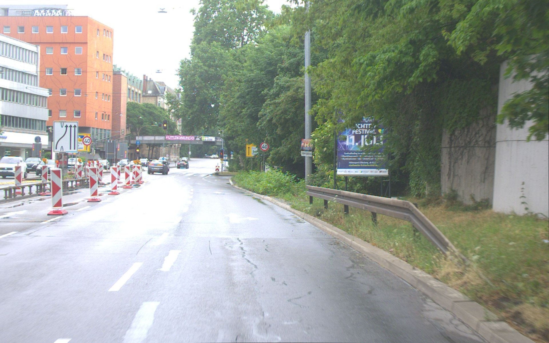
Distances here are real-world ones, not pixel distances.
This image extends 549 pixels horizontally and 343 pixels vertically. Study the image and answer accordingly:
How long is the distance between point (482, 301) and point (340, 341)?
1915 mm

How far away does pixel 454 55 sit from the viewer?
20.5 m

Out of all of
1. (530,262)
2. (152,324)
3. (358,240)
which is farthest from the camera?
(358,240)

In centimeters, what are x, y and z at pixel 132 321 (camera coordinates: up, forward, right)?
(-142, 916, -131)

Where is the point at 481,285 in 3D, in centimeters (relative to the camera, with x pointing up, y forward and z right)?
(-124, 1037, 221)

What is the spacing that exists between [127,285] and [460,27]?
979 centimetres

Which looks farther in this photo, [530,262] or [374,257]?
[374,257]

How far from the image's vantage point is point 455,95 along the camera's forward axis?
73.3 ft

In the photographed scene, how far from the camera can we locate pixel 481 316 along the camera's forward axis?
8946 millimetres

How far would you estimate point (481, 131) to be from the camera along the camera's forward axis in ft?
70.3

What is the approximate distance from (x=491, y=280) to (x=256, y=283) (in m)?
3.14

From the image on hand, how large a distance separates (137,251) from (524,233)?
19.8 ft

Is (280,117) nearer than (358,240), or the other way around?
(358,240)

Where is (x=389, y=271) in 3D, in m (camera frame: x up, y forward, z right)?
(-1.42, 13.57, 1.61)

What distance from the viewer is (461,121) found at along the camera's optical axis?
2196cm

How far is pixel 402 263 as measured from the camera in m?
13.4

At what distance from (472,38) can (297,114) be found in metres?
34.3

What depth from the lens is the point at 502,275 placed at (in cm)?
1043

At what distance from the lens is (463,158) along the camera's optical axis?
22026 millimetres

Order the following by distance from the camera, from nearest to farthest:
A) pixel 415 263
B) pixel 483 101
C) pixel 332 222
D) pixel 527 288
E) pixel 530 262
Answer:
1. pixel 527 288
2. pixel 530 262
3. pixel 415 263
4. pixel 483 101
5. pixel 332 222

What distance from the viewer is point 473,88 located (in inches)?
844

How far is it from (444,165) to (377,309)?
56.0 ft

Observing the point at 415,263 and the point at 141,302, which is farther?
the point at 415,263
